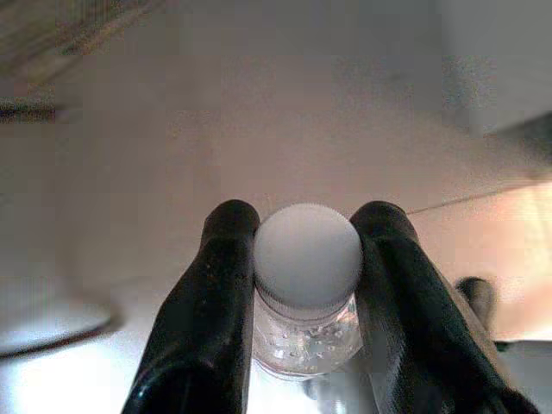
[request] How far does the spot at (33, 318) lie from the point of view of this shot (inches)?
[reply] 31.7 inches
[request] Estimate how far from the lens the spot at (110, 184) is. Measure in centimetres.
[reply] 80.0 centimetres
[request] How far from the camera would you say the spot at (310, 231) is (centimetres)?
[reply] 8.5 centimetres
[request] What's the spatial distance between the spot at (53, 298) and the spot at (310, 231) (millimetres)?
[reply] 916 millimetres
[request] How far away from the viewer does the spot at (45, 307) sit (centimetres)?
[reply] 80.5 centimetres
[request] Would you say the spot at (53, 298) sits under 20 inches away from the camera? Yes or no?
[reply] no
